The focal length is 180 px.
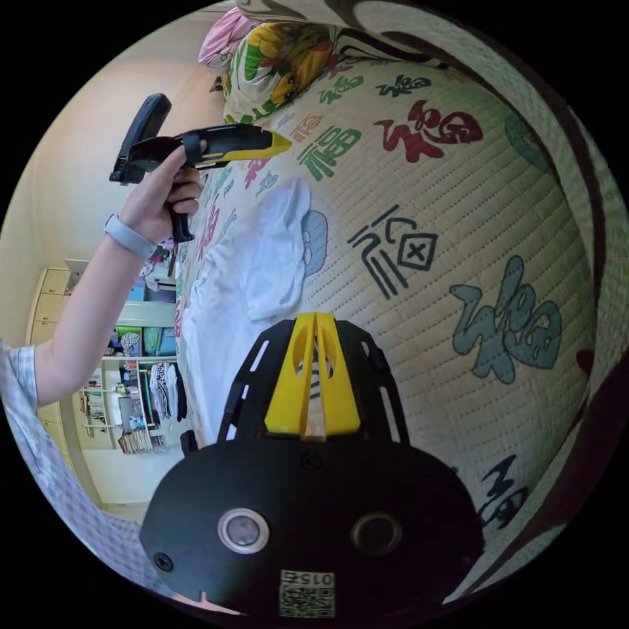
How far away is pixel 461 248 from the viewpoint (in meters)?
0.11

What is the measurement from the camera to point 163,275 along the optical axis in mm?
1871

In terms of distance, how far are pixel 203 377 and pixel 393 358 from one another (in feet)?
1.80

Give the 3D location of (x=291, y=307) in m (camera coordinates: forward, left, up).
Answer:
(0.225, 0.026, 0.013)

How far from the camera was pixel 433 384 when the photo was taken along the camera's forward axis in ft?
0.40

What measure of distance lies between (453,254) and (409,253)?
0.124 feet

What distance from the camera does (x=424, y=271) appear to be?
0.13 m

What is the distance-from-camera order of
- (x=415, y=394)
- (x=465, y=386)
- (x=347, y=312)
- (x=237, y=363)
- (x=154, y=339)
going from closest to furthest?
(x=465, y=386) → (x=415, y=394) → (x=347, y=312) → (x=237, y=363) → (x=154, y=339)

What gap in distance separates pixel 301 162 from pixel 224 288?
0.30 metres

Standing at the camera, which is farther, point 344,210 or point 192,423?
point 192,423

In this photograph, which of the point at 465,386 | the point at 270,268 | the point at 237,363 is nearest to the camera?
the point at 465,386

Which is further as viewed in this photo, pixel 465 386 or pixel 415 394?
pixel 415 394

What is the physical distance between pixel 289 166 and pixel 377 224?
0.23 meters

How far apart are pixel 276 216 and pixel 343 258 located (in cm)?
15.7

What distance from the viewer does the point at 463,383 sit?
107mm

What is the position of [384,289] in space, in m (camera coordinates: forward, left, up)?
(0.155, -0.063, 0.025)

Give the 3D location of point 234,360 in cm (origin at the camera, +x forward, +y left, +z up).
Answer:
(32.9, 15.0, -7.9)

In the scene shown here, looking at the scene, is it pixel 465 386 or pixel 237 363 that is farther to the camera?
pixel 237 363

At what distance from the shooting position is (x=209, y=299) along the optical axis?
1.492 ft

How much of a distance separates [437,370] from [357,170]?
0.23 m

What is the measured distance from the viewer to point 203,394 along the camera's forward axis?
49.6 centimetres

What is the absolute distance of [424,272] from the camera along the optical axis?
0.436ft

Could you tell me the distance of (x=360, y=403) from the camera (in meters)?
0.07
